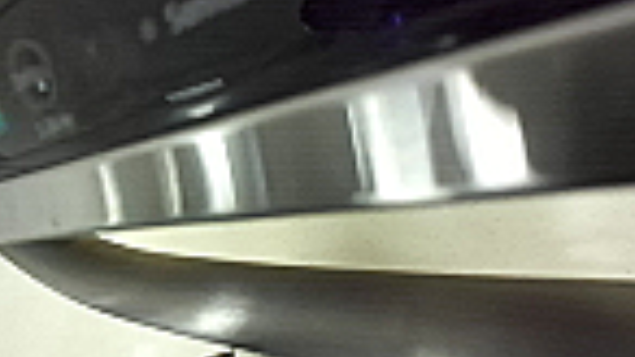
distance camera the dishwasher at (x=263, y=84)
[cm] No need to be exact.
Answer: 11 cm
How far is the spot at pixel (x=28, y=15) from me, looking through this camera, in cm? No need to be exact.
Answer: 15 cm
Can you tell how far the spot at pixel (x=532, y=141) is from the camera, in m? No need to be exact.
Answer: 0.08 m
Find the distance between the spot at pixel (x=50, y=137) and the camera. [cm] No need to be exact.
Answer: 17 cm
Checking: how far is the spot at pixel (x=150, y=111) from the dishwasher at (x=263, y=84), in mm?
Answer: 52 mm
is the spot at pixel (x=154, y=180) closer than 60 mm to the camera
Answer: Nope
